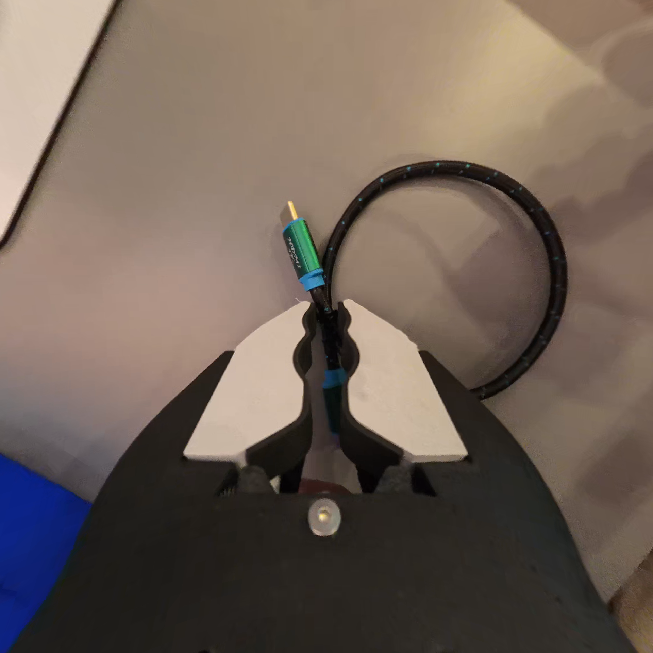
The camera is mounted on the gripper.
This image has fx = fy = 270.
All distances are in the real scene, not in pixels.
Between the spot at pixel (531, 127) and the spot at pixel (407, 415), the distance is 16.6 centimetres.
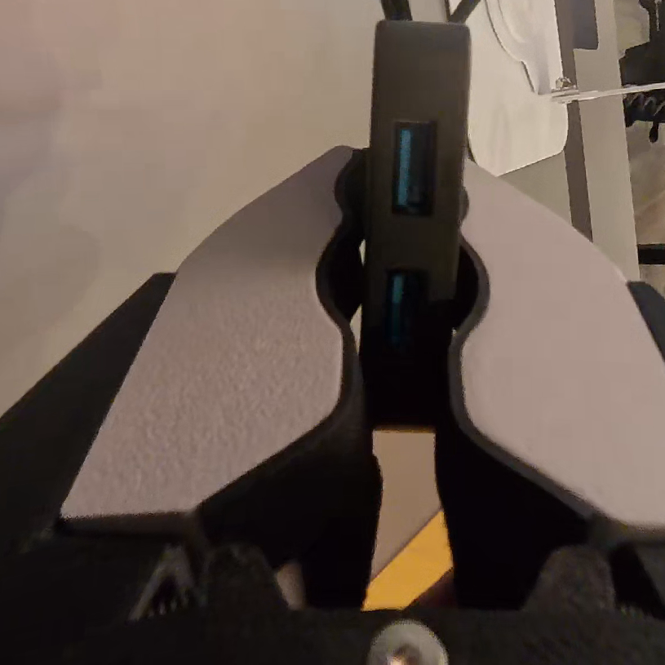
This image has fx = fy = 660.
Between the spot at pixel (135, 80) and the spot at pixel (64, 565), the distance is 17.9 centimetres.
